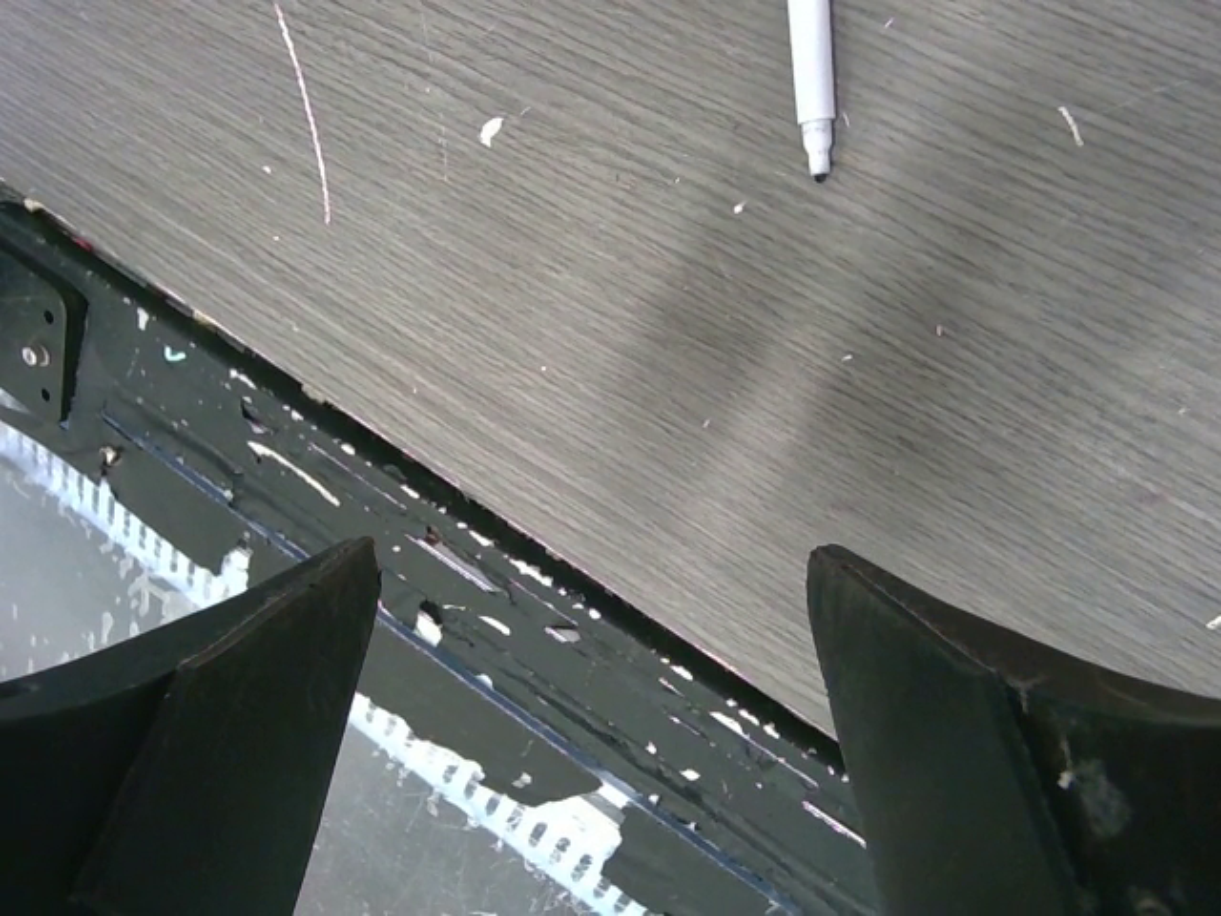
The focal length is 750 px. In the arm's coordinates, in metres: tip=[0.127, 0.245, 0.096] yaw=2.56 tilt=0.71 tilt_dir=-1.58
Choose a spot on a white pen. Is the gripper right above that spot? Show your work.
White pen: at (815, 113)
Going straight down, the gripper lands at: (714, 450)
Gap right in the picture ≈ 0.024 m
Gap up in the picture ≈ 0.090 m
Picture right, in the arm's axes = (cos(yaw), sin(yaw)) = (cos(2.56), sin(2.56)) = (-0.836, 0.549)
Picture up, in the arm's axes = (-sin(yaw), cos(yaw)) = (-0.549, -0.836)
Move = gap right × picture right + gap up × picture up = 0.024 × (-0.836, 0.549) + 0.090 × (-0.549, -0.836) = (-0.069, -0.062) m
Target = tip + move = (0.127, 0.245) + (-0.069, -0.062) = (0.058, 0.183) m
Distance to move = √((-0.069)² + (-0.062)²) = 0.093 m
Lined up (within 0.02 m)? 0.093 ≥ 0.02, so no
